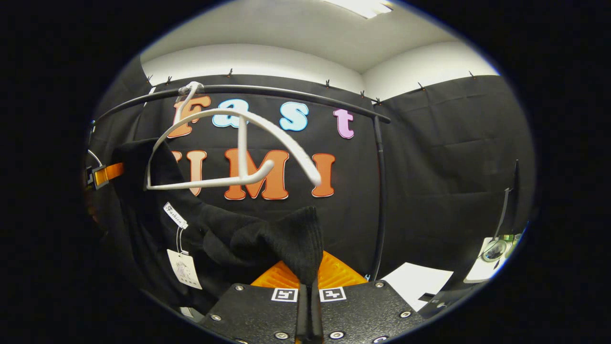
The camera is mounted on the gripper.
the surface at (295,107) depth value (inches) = 41.1
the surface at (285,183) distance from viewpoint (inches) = 37.3
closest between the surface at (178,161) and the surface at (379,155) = surface at (379,155)
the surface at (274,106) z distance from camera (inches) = 38.6
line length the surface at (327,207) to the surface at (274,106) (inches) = 35.6
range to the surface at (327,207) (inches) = 41.5
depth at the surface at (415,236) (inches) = 38.3
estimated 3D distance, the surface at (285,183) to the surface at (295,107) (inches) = 25.2
